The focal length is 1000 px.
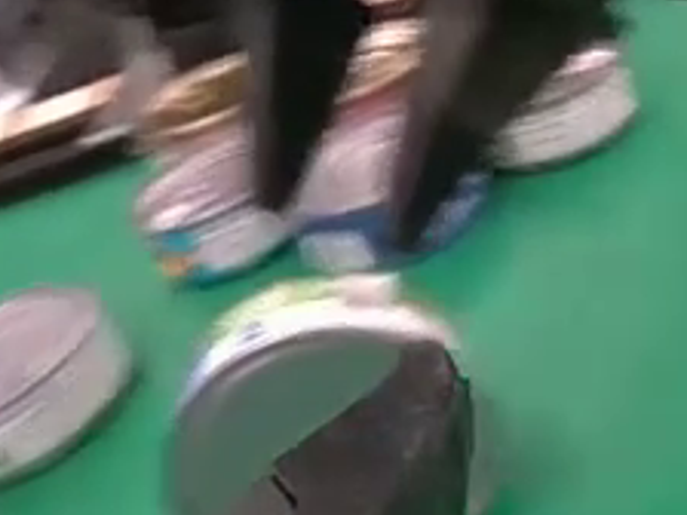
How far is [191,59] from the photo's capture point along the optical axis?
61.5 cm

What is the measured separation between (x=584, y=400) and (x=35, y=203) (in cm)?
41.7

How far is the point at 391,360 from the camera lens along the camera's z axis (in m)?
0.25

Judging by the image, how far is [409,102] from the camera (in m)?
0.23

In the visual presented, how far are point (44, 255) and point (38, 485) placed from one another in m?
0.20

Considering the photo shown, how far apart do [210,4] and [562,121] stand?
10.29 inches

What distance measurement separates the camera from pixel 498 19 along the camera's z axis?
0.729 feet

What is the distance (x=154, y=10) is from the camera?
0.59 m

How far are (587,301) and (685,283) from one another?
36mm

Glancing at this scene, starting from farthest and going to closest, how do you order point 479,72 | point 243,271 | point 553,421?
point 243,271
point 553,421
point 479,72

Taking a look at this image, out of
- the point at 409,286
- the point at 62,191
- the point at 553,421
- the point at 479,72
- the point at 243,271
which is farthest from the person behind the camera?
the point at 62,191

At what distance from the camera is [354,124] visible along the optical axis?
0.47m

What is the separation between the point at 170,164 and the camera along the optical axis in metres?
0.51

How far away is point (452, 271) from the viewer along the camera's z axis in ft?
1.30

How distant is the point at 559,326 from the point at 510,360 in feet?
0.07

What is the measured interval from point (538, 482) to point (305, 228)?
170 millimetres

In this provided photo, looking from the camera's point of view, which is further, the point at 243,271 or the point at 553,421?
the point at 243,271

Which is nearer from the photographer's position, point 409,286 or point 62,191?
point 409,286

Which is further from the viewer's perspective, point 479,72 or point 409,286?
point 409,286

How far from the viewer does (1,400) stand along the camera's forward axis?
15.30 inches

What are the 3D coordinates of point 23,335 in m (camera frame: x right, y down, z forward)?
(-0.121, 0.030, 0.420)

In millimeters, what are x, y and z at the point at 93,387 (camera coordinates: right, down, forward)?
(-91, 49, 405)

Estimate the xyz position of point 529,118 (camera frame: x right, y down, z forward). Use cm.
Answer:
(7.9, -5.9, 41.5)
